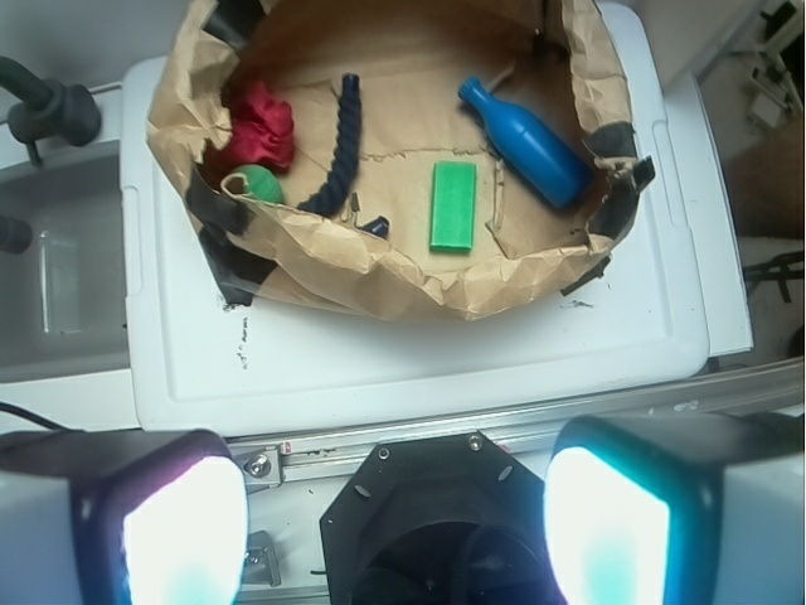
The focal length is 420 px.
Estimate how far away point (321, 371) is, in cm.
29.2
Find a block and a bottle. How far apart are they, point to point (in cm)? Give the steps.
Block: at (454, 206), depth ≈ 28.7 cm
Bottle: at (529, 141), depth ≈ 27.0 cm
Offset across the image ≈ 6.2 cm
Depth offset = 28.7 - 27.0 = 1.7 cm
Straight-line distance = sqrt(offset across the image^2 + depth offset^2) = sqrt(6.2^2 + 1.7^2) = 6.4 cm
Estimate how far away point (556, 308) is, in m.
0.294
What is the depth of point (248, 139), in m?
0.266
